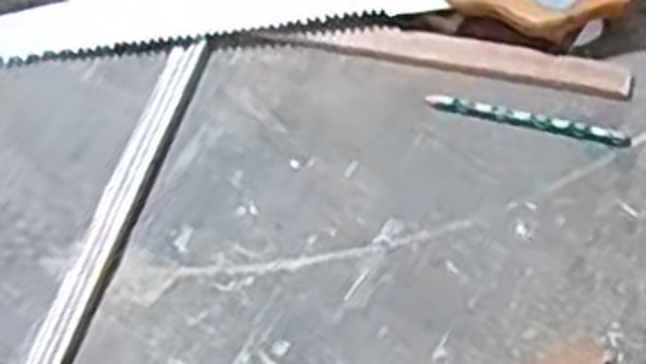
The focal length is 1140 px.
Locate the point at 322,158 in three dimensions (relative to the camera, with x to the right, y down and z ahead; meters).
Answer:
(0.000, -0.015, 0.702)

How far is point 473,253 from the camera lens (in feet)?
2.157

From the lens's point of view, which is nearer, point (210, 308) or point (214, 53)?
point (210, 308)

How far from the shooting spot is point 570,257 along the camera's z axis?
25.58 inches

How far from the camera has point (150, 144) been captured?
712mm

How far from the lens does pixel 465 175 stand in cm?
67.9

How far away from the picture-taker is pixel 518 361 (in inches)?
24.71

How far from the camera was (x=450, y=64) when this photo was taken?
715 millimetres

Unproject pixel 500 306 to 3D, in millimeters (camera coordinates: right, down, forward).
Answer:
(101, 71, 643)

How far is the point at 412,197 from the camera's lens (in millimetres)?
680

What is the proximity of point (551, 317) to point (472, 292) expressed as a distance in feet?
0.156

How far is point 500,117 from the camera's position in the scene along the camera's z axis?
69.4cm

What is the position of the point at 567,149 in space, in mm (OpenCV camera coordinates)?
(147, -20, 675)

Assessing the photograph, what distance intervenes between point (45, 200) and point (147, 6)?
142mm

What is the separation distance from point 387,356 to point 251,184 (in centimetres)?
13.7

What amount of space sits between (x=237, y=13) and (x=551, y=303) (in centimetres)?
27.4

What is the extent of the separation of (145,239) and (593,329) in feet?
0.873

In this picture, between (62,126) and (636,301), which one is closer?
(636,301)

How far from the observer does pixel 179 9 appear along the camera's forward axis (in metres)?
0.748

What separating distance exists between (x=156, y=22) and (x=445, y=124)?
0.200 meters

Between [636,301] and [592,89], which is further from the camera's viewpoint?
[592,89]
